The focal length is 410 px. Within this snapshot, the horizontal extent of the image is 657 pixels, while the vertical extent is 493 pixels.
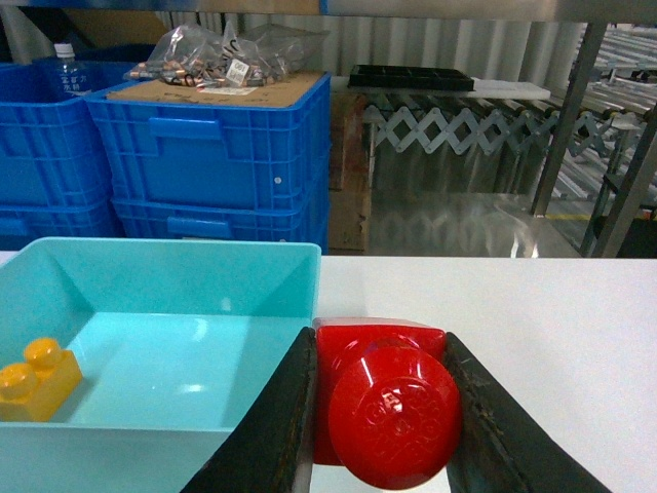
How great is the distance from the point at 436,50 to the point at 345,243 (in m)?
1.262

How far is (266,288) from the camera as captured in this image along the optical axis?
473mm

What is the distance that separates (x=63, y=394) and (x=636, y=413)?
0.548m

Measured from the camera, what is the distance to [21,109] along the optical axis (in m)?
0.562

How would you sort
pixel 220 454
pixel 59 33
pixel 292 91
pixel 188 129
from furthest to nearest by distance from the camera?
pixel 59 33 > pixel 292 91 > pixel 188 129 > pixel 220 454

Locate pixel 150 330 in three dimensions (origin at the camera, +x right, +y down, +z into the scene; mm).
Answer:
(-208, 83, 471)

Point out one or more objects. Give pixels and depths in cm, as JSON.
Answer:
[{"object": "red block", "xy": [386, 402], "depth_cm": 7.3}]

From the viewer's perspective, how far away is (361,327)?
0.092 metres

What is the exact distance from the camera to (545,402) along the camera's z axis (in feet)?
1.366

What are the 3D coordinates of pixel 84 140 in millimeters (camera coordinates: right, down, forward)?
(-370, -175, 614)

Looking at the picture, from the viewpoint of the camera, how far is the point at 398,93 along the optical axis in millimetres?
1491

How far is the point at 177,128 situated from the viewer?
579 mm

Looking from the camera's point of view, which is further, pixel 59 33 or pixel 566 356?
pixel 59 33

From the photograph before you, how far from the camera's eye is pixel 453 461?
0.274 ft

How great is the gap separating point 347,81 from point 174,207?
44.99 inches

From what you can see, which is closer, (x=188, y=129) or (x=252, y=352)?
(x=252, y=352)

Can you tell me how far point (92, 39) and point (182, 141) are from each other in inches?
40.35

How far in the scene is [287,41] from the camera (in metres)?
0.841
